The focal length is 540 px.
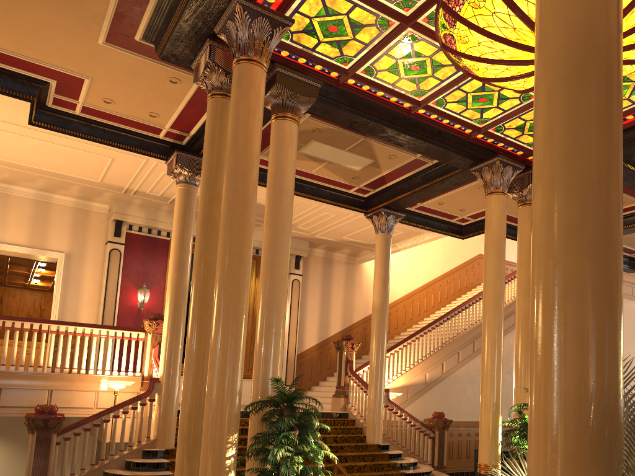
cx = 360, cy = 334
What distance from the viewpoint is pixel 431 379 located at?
45.4 ft

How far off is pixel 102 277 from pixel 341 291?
6901 mm

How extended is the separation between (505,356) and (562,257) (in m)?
13.9

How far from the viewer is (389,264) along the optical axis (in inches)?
457

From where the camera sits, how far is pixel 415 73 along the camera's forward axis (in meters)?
7.13

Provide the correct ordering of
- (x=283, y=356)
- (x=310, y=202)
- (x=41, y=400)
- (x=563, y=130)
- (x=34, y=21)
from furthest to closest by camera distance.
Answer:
(x=283, y=356) → (x=310, y=202) → (x=41, y=400) → (x=34, y=21) → (x=563, y=130)

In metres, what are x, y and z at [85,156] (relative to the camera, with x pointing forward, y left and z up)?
(10.47, 5.37, 3.45)

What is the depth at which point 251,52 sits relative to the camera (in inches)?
221

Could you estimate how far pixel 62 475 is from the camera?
8.02 meters

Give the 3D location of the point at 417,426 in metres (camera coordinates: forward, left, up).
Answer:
(11.88, -1.30, -2.04)

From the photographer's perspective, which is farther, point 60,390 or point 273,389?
point 60,390

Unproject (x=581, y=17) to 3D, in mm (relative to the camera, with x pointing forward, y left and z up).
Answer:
(2155, -867, 1265)

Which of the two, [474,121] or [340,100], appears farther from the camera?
[474,121]

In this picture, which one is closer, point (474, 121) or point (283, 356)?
point (474, 121)

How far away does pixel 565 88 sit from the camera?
7.05ft

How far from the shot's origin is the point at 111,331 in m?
9.65

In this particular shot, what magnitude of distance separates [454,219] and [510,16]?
7578 mm

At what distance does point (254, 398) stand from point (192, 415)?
0.78 meters

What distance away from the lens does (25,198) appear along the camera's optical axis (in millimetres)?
12343

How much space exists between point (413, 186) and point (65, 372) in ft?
23.4

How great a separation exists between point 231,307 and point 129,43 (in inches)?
159

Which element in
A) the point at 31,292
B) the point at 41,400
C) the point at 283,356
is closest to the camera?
the point at 41,400

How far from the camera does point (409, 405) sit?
13.4m
